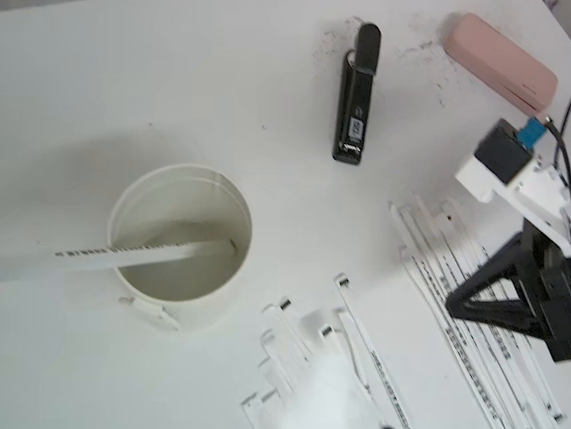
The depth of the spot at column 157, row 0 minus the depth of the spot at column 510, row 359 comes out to 10.6cm.
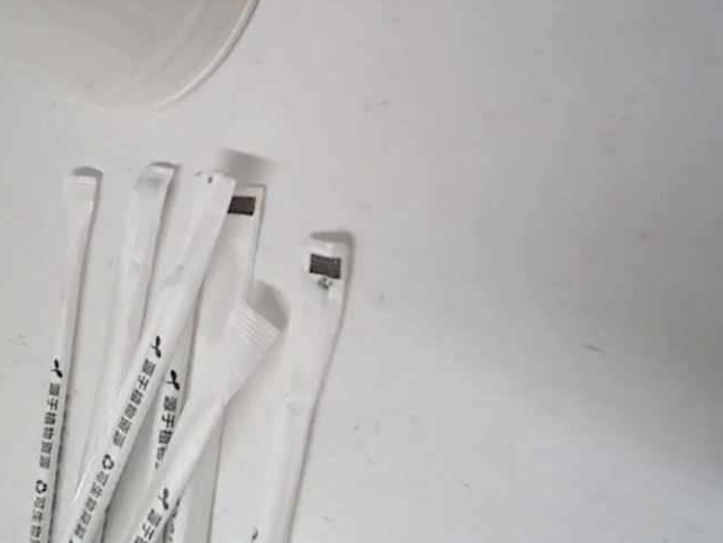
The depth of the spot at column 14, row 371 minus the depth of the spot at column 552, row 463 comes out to 7.4cm.
